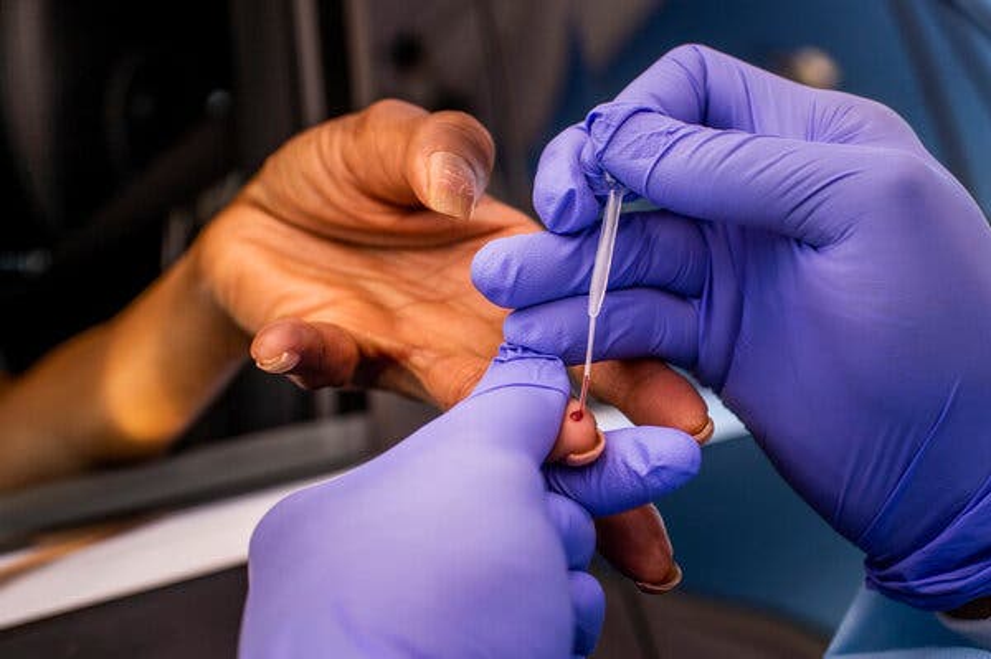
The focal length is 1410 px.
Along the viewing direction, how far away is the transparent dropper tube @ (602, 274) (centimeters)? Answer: 35.7 centimeters.
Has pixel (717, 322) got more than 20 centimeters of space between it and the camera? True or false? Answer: True.
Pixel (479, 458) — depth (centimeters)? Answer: 32.1 centimeters.
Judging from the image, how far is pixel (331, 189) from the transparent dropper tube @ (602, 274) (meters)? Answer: 0.150 meters.
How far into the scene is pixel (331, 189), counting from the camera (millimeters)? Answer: 478 millimeters.
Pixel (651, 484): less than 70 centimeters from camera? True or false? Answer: True.
